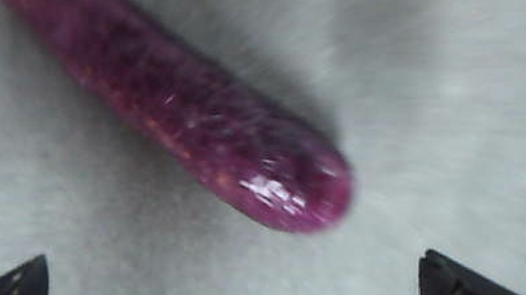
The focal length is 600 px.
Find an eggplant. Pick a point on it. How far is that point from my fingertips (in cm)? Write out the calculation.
Where the fingertips would meet: pixel (236, 272), depth ≈ 13.3 cm
Eggplant: pixel (175, 104), depth ≈ 21.5 cm
Ahead = object depth - fingertip depth = 21.5 - 13.3 = 8.2 cm
Right of the fingertips ≈ -2.2 cm
Down from the fingertips ≈ -4.4 cm
Straight-line distance = sqrt(ahead^2 + right^2 + down^2) = sqrt(8.2^2 + (-2.2)^2 + (-4.4)^2) = 9.6 cm
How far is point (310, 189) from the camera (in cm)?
21.8
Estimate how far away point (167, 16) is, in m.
0.245
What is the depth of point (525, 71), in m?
0.267
